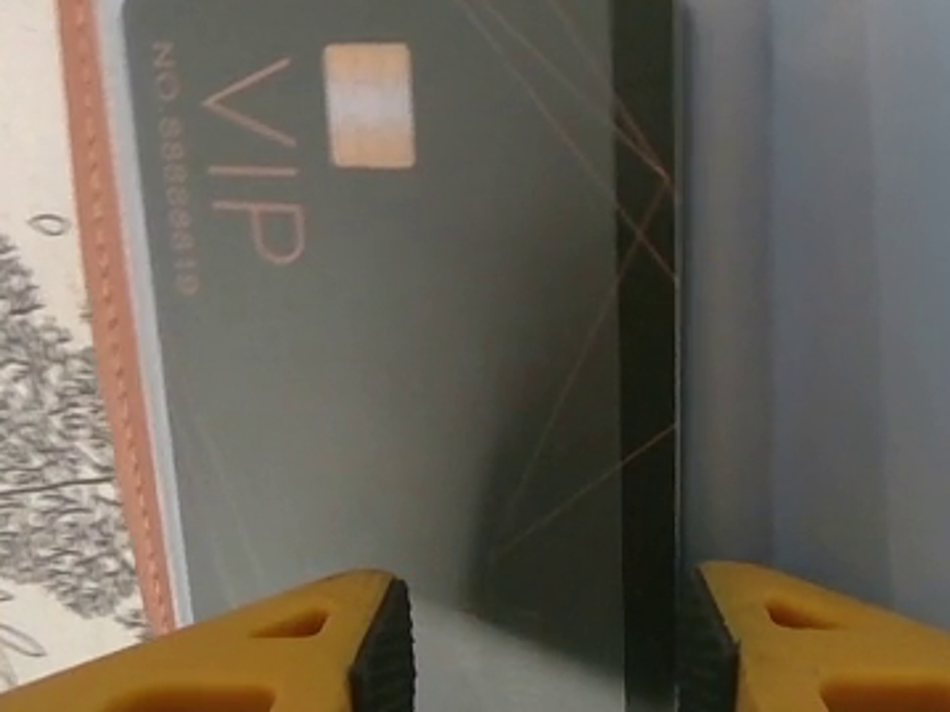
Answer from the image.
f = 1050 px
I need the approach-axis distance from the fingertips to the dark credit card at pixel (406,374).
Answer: 1.6 centimeters
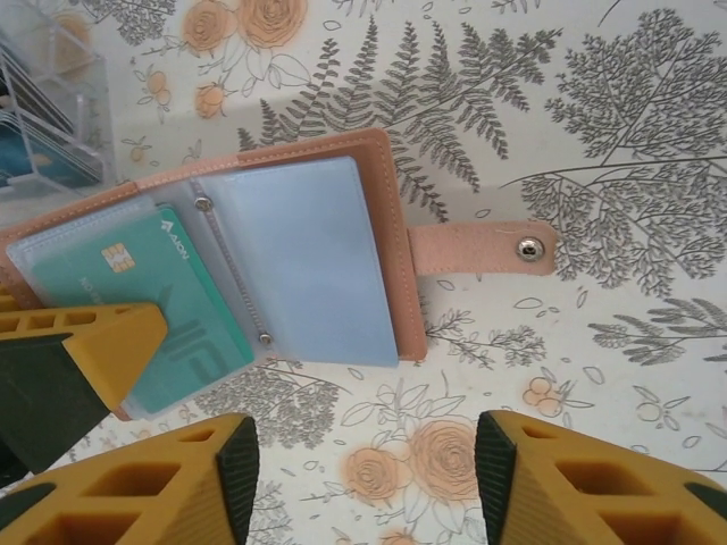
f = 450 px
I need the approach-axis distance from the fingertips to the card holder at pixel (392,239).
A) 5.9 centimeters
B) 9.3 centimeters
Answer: B)
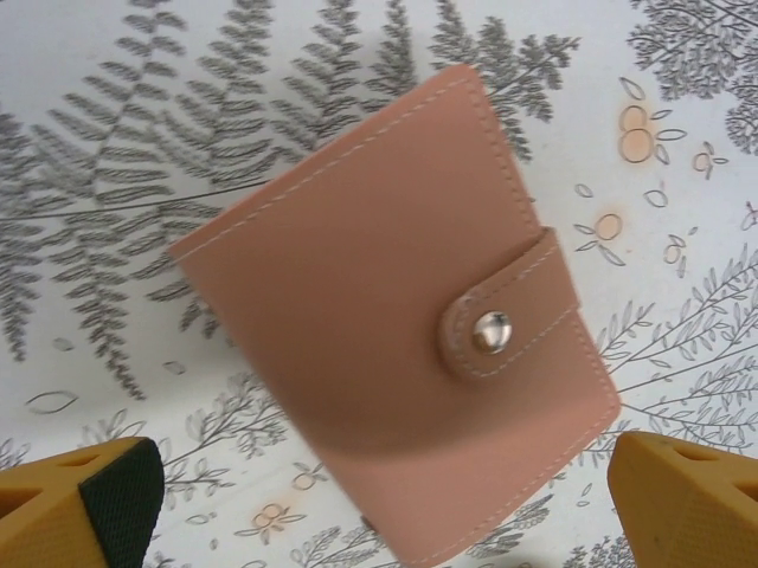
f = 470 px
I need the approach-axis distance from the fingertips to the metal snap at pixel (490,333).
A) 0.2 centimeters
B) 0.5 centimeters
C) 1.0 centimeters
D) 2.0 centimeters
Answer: D)
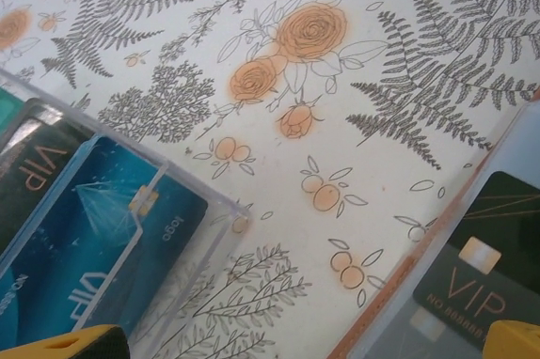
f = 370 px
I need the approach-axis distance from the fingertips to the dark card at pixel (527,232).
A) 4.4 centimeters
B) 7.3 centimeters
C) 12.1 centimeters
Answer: A)
